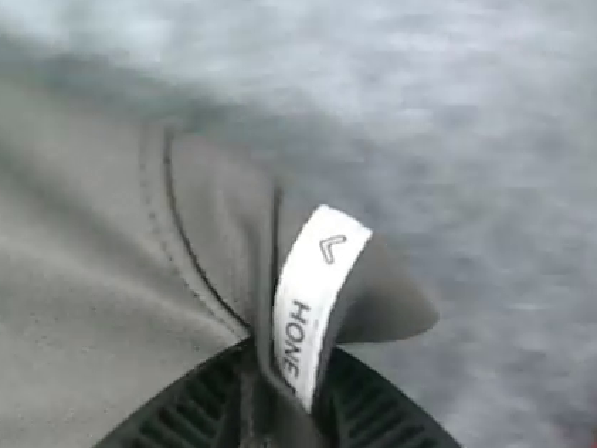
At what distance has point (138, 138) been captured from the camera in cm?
12.0

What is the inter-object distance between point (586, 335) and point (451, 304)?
31 mm

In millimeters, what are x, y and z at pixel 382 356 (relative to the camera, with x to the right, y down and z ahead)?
(19, 29, 139)

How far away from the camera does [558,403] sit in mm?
141

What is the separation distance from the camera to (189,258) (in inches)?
4.92

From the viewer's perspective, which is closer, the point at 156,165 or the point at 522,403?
the point at 156,165

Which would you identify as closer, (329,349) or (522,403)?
(329,349)

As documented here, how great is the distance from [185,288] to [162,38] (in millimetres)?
47

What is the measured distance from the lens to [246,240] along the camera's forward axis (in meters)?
0.122

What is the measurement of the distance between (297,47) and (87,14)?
3.8 cm

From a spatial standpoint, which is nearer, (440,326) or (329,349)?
(329,349)

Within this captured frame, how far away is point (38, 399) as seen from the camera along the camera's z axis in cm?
13.3

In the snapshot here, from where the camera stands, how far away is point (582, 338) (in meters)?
0.137

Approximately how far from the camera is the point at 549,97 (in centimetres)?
12.4

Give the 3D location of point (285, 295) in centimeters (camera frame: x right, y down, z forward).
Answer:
(-0.2, 1.3, 11.5)

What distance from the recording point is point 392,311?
130mm

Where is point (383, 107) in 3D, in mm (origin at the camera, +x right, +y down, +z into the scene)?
(17, -23, 125)

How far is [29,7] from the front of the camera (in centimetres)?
12.1

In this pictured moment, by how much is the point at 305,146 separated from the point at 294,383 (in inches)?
1.82

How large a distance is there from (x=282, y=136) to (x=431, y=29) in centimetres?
3.5

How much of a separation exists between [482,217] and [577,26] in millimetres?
40
